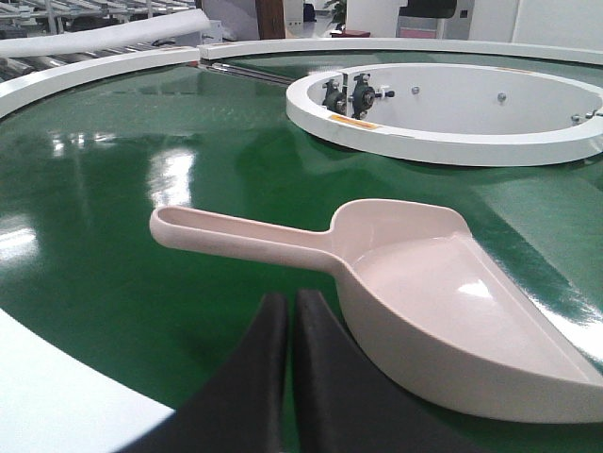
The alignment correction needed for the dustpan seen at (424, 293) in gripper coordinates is 11 cm to the right and 13 cm down.
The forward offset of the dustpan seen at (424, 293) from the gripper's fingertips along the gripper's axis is 22 cm.
